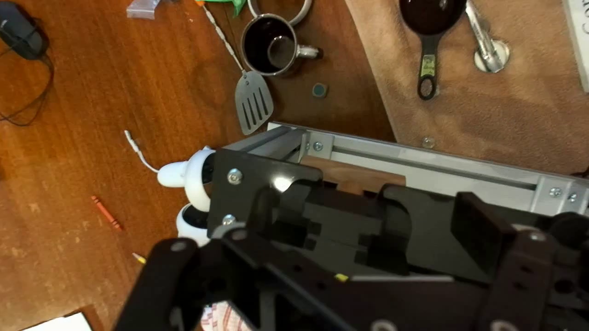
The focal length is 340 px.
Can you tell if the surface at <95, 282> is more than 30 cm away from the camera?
Yep.

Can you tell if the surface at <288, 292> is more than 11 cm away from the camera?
Nope.

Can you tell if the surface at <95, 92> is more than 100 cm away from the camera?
Nope.

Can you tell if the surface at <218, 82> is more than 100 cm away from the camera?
Nope.

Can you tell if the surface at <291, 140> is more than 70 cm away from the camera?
Nope.

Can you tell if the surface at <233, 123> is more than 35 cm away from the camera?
Yep.

